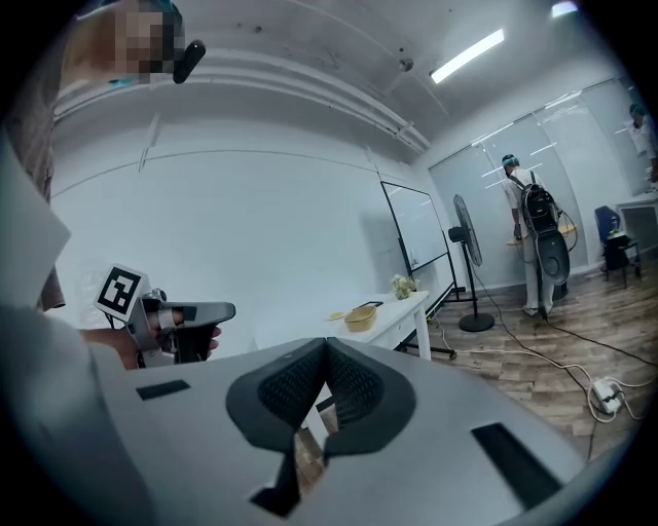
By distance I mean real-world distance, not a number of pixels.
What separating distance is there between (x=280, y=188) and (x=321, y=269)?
747 millimetres

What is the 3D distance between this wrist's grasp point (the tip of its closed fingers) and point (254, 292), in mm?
966

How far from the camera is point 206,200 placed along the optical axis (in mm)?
883

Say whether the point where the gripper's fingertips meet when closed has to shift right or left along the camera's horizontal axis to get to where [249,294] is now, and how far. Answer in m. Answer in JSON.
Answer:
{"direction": "left", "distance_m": 0.485}

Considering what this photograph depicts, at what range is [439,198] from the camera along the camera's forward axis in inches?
97.08

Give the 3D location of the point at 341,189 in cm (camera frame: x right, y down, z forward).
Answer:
(16.0, -74.8, 153.8)

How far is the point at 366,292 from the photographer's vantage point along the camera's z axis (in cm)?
140.7

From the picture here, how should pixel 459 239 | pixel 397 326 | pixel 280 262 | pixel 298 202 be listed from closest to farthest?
pixel 397 326 → pixel 280 262 → pixel 298 202 → pixel 459 239

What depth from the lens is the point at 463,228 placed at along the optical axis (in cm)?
131.9

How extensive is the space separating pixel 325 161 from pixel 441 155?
2475 millimetres

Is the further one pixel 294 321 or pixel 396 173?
pixel 396 173

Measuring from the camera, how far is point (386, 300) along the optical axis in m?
0.96

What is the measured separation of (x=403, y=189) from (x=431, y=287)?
1.49 m

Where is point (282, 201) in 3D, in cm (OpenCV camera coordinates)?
(-35.2, -47.1, 117.1)

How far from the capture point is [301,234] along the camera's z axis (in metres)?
1.20

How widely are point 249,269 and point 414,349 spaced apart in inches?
68.92

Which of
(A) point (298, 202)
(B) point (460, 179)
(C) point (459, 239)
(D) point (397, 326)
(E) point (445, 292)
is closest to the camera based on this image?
(D) point (397, 326)

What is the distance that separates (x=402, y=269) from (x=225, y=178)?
199.2cm

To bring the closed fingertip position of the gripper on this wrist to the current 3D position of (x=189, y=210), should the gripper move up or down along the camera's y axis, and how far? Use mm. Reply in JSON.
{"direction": "up", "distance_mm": 395}

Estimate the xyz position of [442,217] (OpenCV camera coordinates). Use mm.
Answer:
(2194, -829, 2494)

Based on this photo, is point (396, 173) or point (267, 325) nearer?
point (267, 325)

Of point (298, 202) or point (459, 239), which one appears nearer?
point (298, 202)

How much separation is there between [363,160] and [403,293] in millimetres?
1921

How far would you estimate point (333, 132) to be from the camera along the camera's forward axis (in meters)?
1.79

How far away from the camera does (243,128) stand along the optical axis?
112.4 cm

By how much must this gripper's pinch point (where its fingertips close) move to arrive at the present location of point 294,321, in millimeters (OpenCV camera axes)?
(-211, 358, 908)

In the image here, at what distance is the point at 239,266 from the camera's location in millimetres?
927
